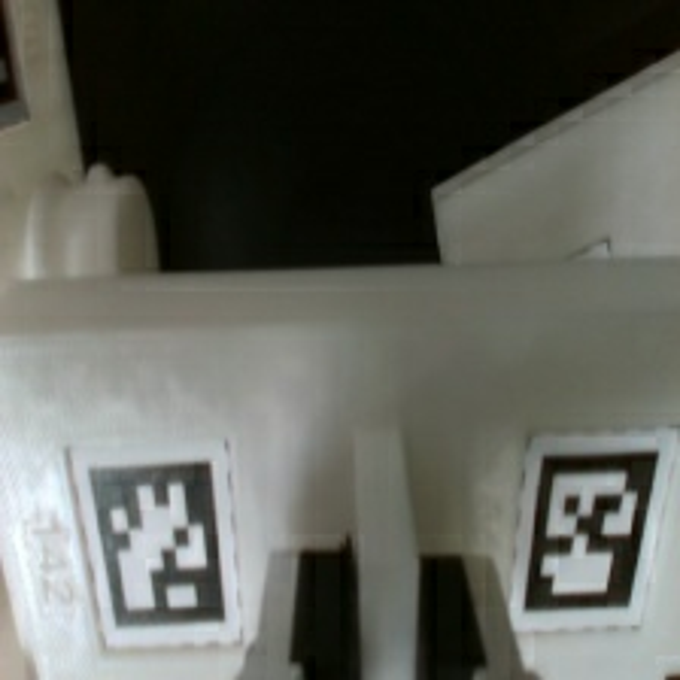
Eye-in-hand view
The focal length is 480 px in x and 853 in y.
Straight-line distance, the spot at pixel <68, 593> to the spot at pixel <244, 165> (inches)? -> 2.8 in.
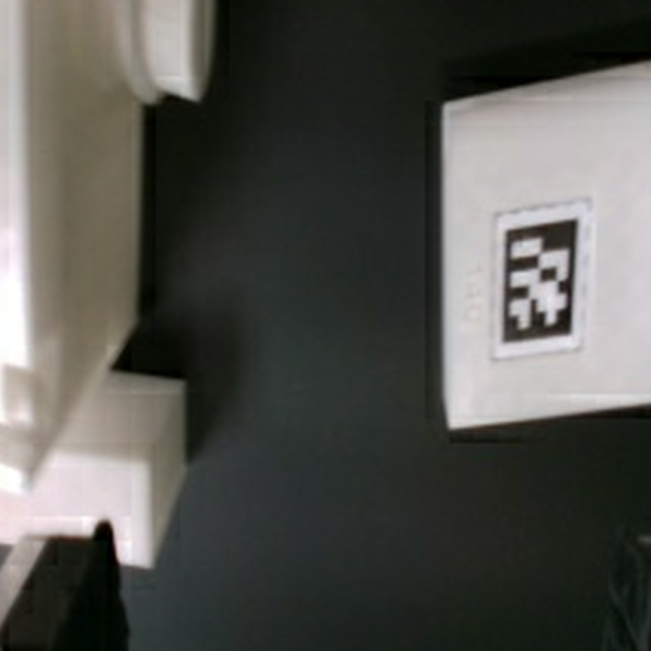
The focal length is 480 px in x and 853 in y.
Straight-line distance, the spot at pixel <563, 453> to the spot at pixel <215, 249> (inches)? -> 4.8 in.
